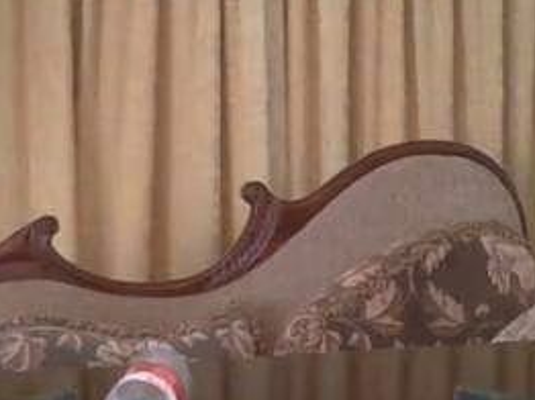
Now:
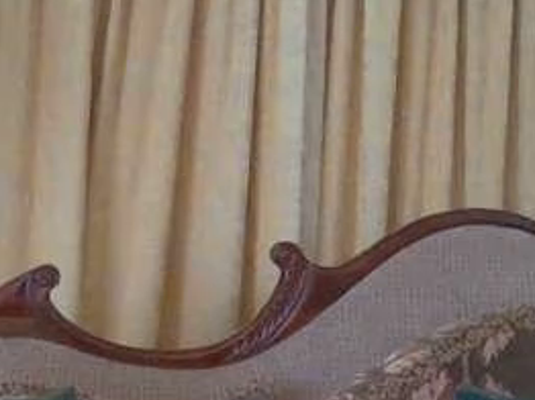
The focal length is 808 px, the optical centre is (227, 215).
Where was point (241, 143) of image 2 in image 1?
[212, 96]
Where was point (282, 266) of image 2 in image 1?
[252, 203]
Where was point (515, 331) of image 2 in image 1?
[452, 244]
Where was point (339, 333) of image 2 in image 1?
[305, 257]
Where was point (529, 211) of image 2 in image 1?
[476, 138]
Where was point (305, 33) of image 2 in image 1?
out of view
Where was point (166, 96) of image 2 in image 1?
[141, 58]
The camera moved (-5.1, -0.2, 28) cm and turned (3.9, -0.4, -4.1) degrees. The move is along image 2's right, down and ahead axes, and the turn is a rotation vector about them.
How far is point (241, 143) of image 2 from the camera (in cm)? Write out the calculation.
In image 1: (212, 96)
Lens distortion: small
Without the rotation = (212, 96) rotated by (-3.9, 0.4, 4.1) degrees = (224, 151)
Disparity in x = 224 - 241 = -17 px
Pixels from centre = 224 - 227 = -3 px
Depth = (focal length * move right - pixels from centre * move ahead) / disparity = (808 * (-5.1) - (-3) * 28) / (-17) = (-4120.8 - (-84)) / (-17) = -4036.8 / (-17) = 237.5 cm
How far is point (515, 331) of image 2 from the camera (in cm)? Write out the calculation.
In image 1: (452, 244)
Lens distortion: small
Without the rotation = (452, 244) rotated by (-3.9, 0.4, 4.1) degrees = (455, 316)
Disparity in x = 455 - 515 = -60 px
Pixels from centre = 455 - 227 = 228 px
Depth = (focal length * move right - pixels from centre * move ahead) / disparity = (808 * (-5.1) - 228 * 28) / (-60) = (-4120.8 - 6384) / (-60) = -10504.8 / (-60) = 175.1 cm
